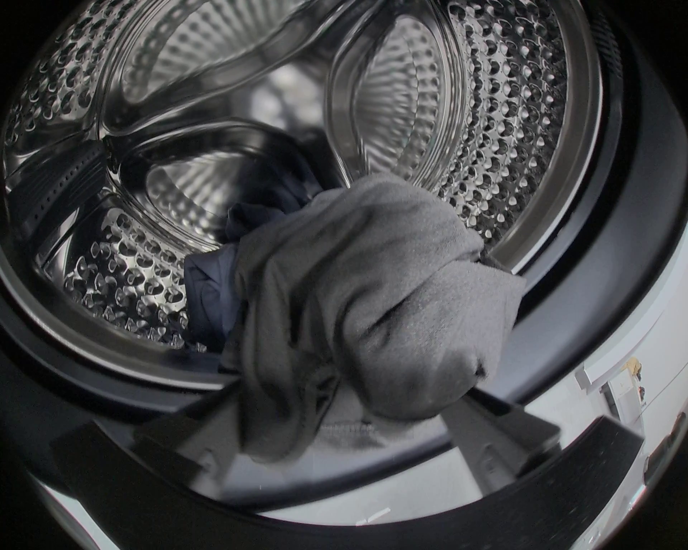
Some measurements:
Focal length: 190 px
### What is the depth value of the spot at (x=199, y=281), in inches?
The spot at (x=199, y=281) sits about 6 inches away.

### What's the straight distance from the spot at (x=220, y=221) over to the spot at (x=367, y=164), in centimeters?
My estimate is 23 centimeters.

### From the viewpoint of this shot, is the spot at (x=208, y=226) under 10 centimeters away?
No.

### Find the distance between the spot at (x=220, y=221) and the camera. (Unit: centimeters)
The camera is 24 centimeters from the spot at (x=220, y=221).

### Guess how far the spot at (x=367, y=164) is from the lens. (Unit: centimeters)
Roughly 24 centimeters from the viewpoint.

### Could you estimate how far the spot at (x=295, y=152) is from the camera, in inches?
Approximately 8 inches.

